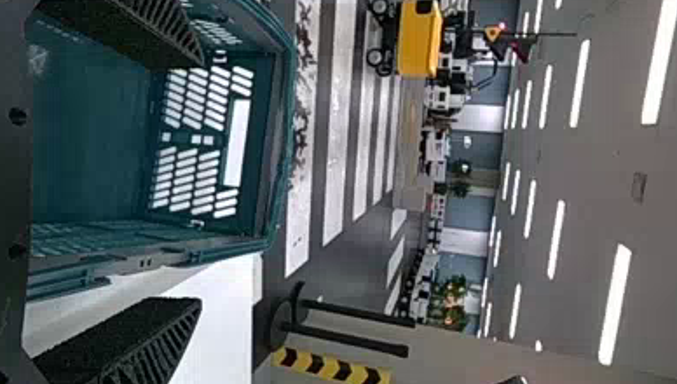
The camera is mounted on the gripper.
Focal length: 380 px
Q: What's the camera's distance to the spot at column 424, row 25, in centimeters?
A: It's about 378.4 cm away.
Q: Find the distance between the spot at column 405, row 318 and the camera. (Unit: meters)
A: Approximately 2.724 m.
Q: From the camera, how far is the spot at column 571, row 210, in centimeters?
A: 527.8 cm from the camera.
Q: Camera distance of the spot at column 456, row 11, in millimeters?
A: About 8034 mm.
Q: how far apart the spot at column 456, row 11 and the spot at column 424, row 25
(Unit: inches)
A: About 200.2 in, straight-line.
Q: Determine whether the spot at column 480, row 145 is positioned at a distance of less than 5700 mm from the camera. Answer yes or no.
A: no
